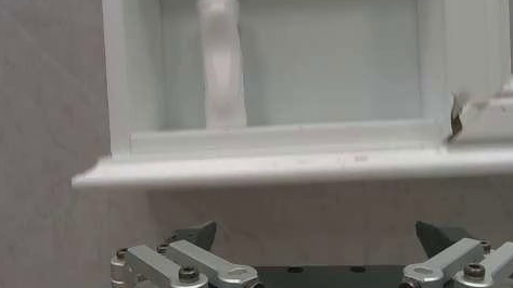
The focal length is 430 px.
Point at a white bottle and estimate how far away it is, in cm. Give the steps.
Location: (217, 3)
Opposite edges: (201, 47), (238, 44)
Size in pixels = √((238 − 201)² + (47 − 44)²) = 37 px
Actual size ≈ 3.3 cm
Depth = focal length × actual size ÷ size in pixels = 430 × 3.3 ÷ 37 = 38.4 cm
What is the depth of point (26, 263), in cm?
46.2
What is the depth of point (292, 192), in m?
0.447
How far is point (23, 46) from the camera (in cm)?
45.6
